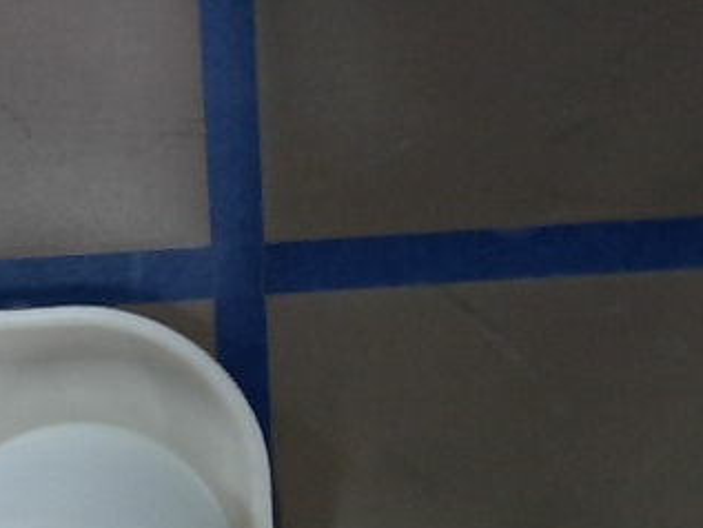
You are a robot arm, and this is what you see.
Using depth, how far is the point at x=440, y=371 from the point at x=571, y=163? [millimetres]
46 mm.

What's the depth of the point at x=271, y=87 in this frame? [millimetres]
188 mm.

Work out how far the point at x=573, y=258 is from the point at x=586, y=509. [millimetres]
51 mm.

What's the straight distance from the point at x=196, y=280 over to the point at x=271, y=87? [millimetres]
38 mm.

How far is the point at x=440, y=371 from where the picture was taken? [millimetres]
200 mm.

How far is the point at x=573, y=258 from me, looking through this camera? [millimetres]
201 mm.

